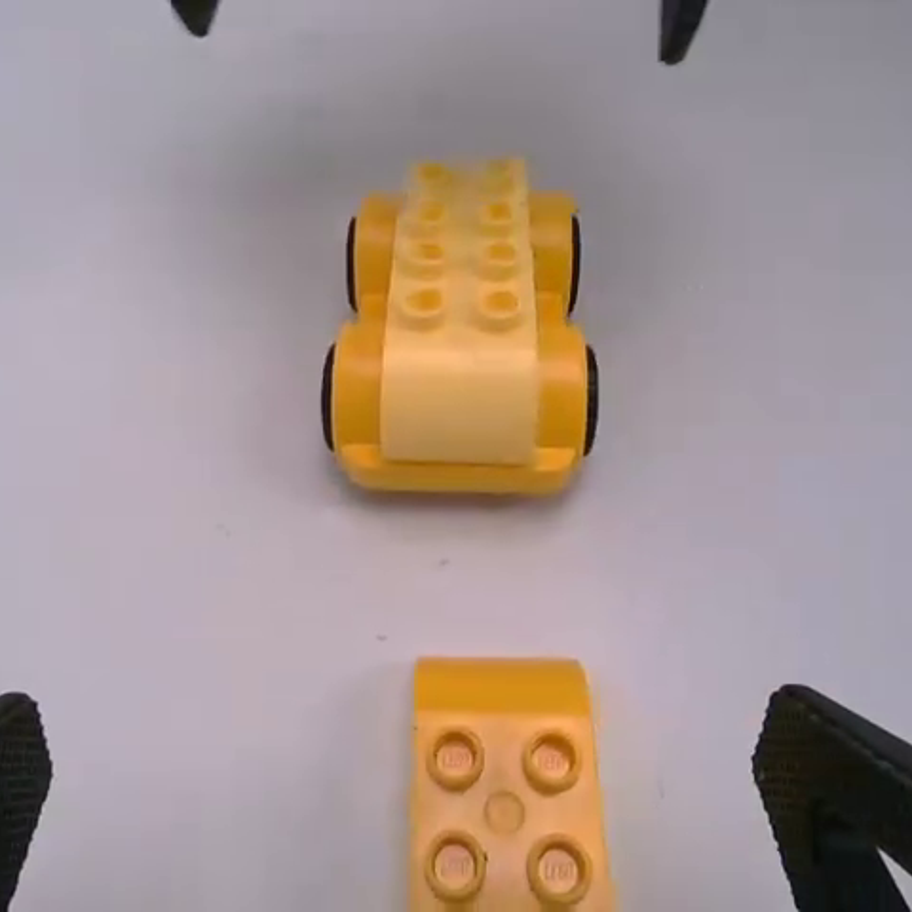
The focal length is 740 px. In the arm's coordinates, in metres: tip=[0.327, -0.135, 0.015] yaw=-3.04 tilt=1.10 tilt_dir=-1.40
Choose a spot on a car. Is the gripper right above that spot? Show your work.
Car: pixel (460, 363)
Where the gripper would land: (430, 793)
Offset right in the image ≈ 0.011 m
Offset up in the image ≈ 0.076 m
Image right, in the arm's axes = (cos(yaw), sin(yaw)) = (cos(-3.04), sin(-3.04)) = (-0.995, -0.101)
Image up, in the arm's axes = (-sin(yaw), cos(yaw)) = (0.101, -0.995)
Move = offset right × image right + offset up × image up = 0.011 × (-0.995, -0.101) + 0.076 × (0.101, -0.995) = (-0.003, -0.077) m
New position = tip + move = (0.327, -0.135) + (-0.003, -0.077) = (0.324, -0.212) m
Distance to move = √((-0.003)² + (-0.077)²) = 0.077 m
Lined up (within 0.02 m)? 0.077 ≥ 0.02, so no
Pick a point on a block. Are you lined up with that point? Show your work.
Block: pixel (508, 787)
Where the gripper would land: (430, 793)
Offset right in the image ≈ 0.013 m
Offset up in the image ≈ 0.001 m
Image right, in the arm's axes = (cos(yaw), sin(yaw)) = (cos(-3.04), sin(-3.04)) = (-0.995, -0.101)
Image up, in the arm's axes = (-sin(yaw), cos(yaw)) = (0.101, -0.995)
Move = offset right × image right + offset up × image up = 0.013 × (-0.995, -0.101) + 0.001 × (0.101, -0.995) = (-0.013, -0.002) m
New position = tip + move = (0.327, -0.135) + (-0.013, -0.002) = (0.314, -0.137) m
Distance to move = √((-0.013)² + (-0.002)²) = 0.013 m
Lined up (within 0.02 m)? 0.013 < 0.02, so yes
